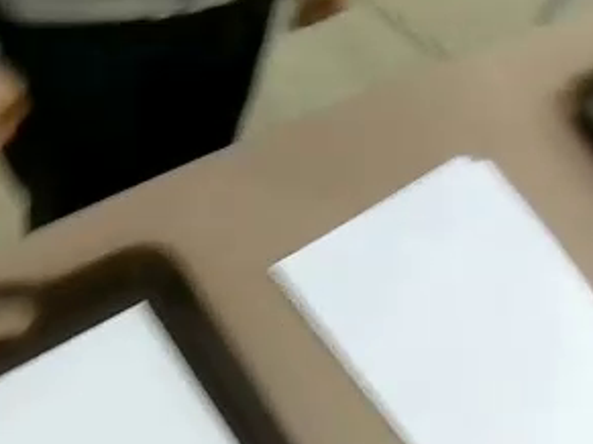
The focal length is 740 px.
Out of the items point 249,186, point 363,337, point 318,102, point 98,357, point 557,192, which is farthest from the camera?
point 318,102

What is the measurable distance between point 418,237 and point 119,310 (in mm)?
239

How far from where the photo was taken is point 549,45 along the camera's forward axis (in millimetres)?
756

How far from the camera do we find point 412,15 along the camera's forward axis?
216.3cm

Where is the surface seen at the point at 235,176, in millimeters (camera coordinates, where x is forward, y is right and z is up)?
(566, -46, 36)

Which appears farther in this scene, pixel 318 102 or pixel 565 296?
pixel 318 102

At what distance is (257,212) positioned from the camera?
55.2 centimetres

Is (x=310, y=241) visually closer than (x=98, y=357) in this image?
No

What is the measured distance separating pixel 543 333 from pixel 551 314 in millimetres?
20

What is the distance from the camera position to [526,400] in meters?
0.520

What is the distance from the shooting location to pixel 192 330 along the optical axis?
0.479 meters

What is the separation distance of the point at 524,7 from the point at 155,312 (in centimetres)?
216.7

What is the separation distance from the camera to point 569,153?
26.44 inches

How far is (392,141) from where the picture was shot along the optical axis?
0.622 m

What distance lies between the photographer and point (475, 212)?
0.602 meters

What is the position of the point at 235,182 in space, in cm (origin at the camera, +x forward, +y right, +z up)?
(56.2, -4.6, 3.1)

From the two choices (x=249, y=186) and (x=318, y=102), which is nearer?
(x=249, y=186)

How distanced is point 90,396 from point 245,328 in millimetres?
116

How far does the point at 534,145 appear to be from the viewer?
66.5cm

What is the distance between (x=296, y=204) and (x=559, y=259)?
229 millimetres

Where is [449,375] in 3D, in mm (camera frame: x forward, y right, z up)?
(515, 112, -107)

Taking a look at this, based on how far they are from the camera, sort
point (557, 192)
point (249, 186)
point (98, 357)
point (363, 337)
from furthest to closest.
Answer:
point (557, 192) > point (249, 186) > point (363, 337) > point (98, 357)

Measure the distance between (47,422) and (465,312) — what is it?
0.313 metres
